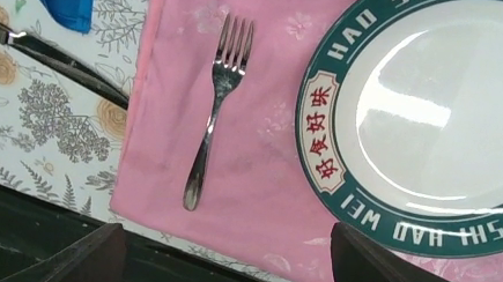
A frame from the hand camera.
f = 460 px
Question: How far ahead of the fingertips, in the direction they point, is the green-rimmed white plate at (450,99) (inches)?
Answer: 5.6in

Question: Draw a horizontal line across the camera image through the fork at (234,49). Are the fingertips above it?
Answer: no

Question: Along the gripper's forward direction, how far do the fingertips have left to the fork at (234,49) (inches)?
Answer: 7.1in

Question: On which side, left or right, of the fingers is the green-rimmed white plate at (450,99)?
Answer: right

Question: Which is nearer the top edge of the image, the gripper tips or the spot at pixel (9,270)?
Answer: the gripper tips

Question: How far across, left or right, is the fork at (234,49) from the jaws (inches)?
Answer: right by 0.1in

